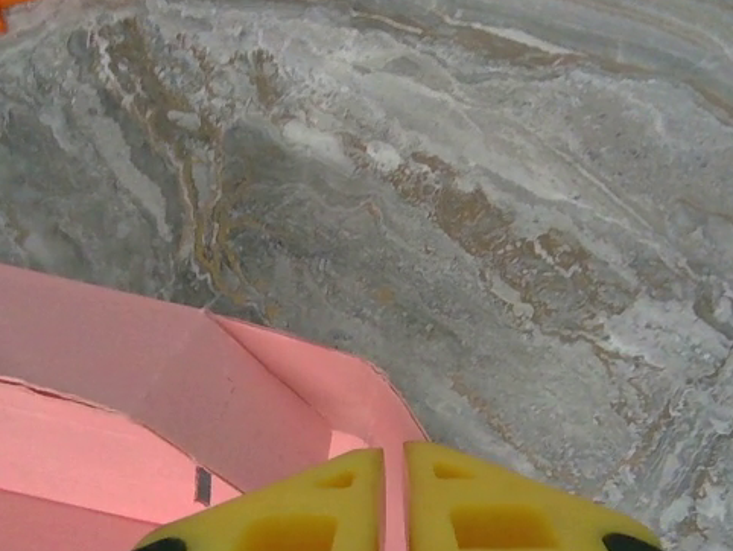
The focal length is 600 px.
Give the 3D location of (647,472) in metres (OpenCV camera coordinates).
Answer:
(0.116, 0.082, 0.244)

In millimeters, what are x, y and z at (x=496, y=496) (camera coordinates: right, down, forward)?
(16, 27, 73)

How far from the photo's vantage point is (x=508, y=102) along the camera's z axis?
28.0 centimetres

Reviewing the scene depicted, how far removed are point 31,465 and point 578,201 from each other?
9.37 inches

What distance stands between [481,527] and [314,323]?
0.186 m

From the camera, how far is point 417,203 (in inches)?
10.56

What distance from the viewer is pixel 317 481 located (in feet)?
0.263

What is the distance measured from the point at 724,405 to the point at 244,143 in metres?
0.242

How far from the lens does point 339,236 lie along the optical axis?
264mm

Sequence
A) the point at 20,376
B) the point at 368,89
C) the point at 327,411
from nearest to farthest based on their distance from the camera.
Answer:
1. the point at 20,376
2. the point at 327,411
3. the point at 368,89

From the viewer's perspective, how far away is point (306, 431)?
0.529ft

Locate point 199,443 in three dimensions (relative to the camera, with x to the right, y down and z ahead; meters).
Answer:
(-0.035, 0.036, 0.129)

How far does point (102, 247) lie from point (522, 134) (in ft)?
0.646

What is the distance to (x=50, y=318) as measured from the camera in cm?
13.2

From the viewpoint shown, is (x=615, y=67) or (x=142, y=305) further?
(x=615, y=67)

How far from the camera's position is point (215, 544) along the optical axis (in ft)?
0.215

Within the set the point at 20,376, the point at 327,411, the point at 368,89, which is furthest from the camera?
the point at 368,89

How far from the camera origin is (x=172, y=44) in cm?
28.3

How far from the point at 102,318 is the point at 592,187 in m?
0.219

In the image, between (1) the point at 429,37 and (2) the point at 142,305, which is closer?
(2) the point at 142,305

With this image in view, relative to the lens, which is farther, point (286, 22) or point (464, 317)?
point (286, 22)

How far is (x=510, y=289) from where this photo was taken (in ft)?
0.854

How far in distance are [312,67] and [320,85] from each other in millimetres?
10
